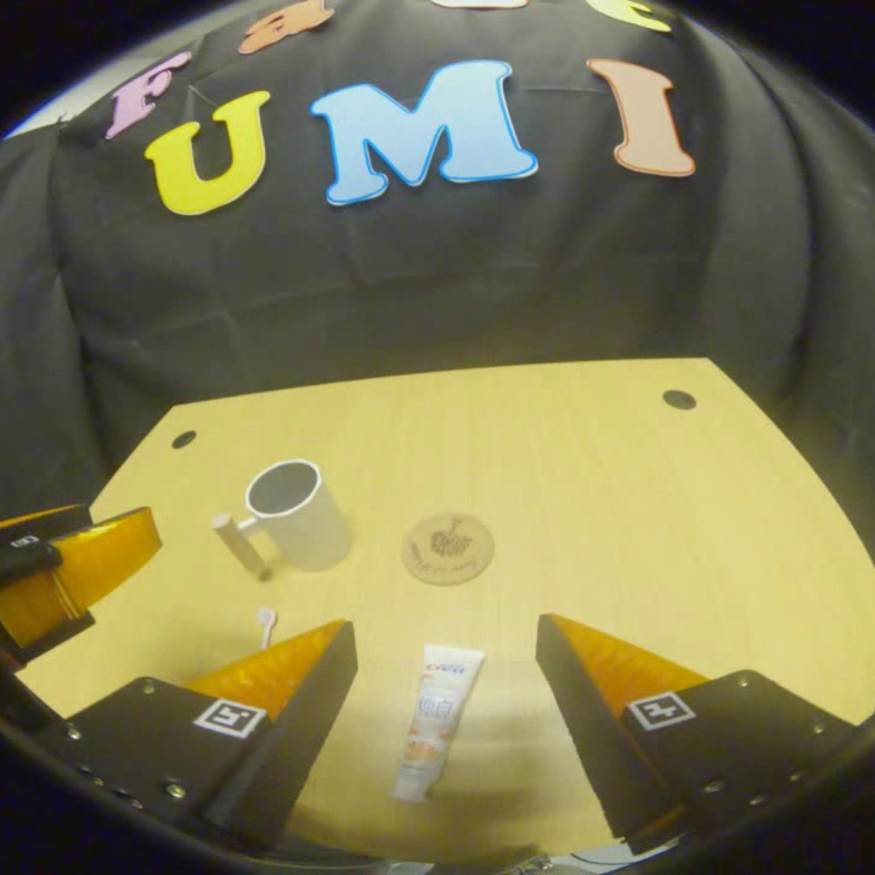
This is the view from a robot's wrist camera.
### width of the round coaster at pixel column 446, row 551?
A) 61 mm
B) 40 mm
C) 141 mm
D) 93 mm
D

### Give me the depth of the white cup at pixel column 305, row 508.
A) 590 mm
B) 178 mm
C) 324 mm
C

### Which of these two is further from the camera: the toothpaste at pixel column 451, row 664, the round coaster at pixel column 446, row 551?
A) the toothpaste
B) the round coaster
B

